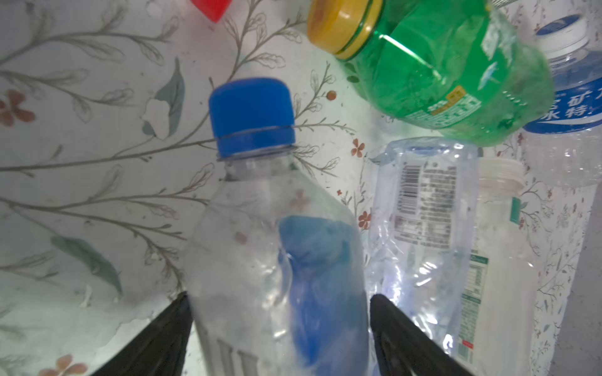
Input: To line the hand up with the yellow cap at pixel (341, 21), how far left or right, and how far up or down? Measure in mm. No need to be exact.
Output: right by 23, up by 106
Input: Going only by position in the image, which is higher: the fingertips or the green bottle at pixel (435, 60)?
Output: the green bottle at pixel (435, 60)
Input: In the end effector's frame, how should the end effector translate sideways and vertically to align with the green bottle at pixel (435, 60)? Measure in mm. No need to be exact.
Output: right by 68, up by 93
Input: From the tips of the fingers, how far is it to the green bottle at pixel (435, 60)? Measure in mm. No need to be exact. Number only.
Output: 124
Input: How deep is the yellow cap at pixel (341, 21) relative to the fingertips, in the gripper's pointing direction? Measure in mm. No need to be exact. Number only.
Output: 45
